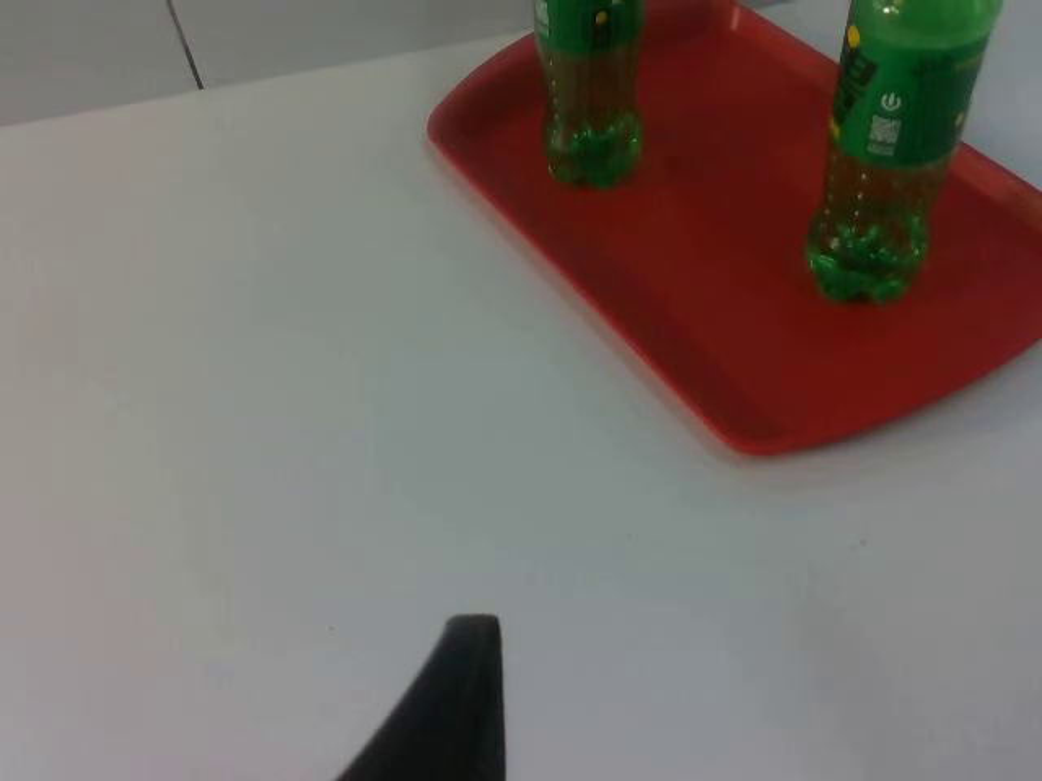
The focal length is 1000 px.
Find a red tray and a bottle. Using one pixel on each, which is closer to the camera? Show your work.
Red tray: at (686, 256), depth ≈ 57.2 cm
Bottle: at (914, 52), depth ≈ 42.4 cm
Comparison: 42.4 < 57.2
Answer: bottle
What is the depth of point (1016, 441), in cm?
48.1
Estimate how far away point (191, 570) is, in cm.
46.3
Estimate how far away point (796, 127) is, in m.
0.641
